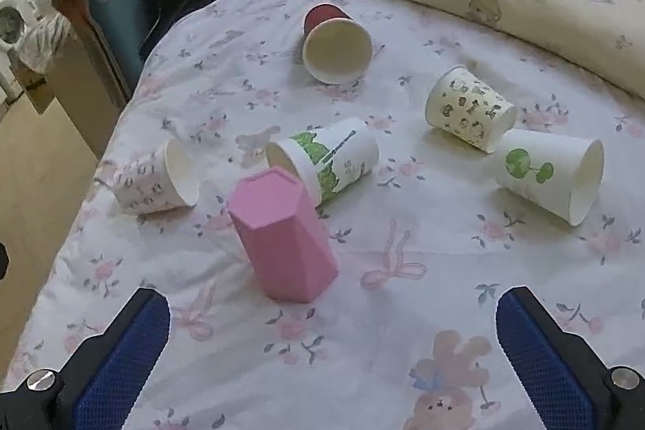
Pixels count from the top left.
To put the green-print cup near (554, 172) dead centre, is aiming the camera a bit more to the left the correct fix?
No.

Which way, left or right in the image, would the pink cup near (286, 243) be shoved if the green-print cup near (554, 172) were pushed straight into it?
Left.

